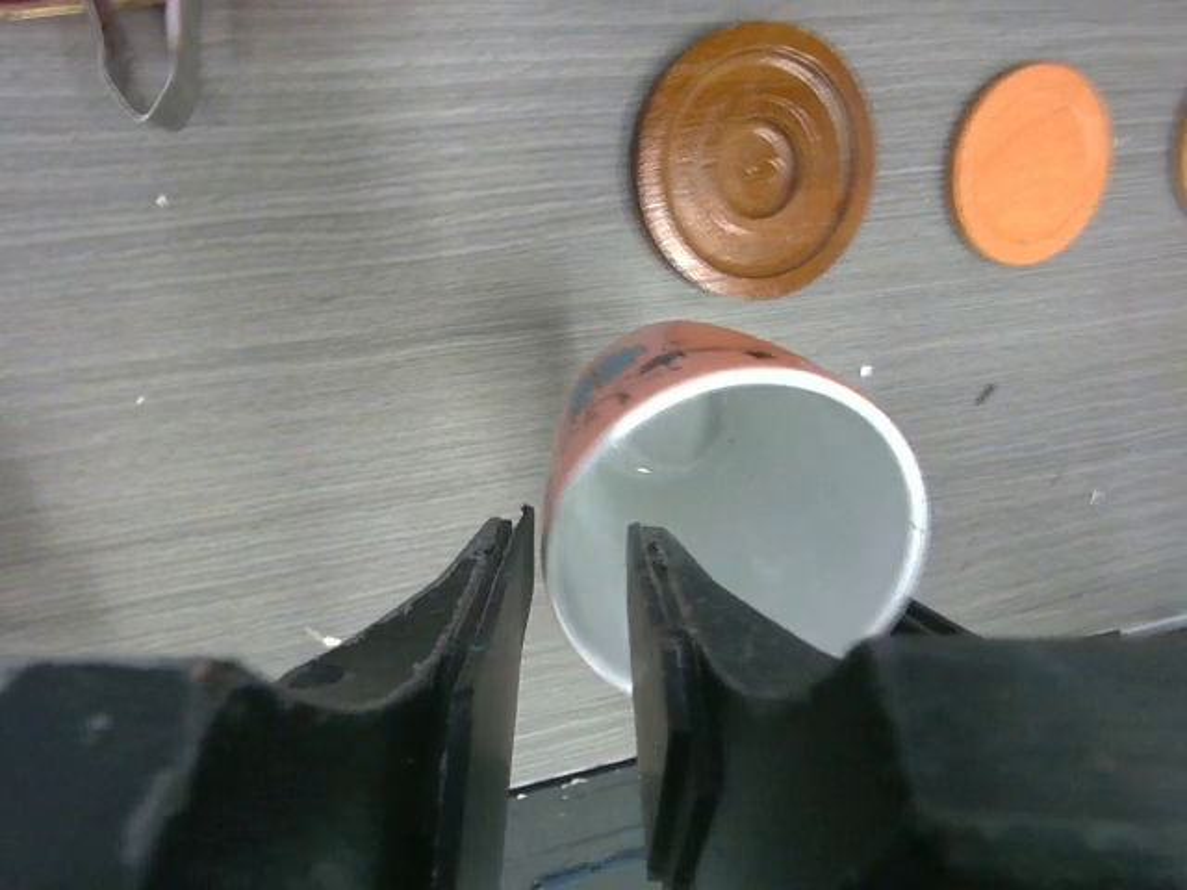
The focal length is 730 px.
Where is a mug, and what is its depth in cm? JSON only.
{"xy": [698, 431], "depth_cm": 23.3}
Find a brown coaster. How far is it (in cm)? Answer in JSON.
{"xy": [755, 130], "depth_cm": 29.8}
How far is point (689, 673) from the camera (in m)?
0.075
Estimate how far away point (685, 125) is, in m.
0.288
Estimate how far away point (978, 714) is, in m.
0.032
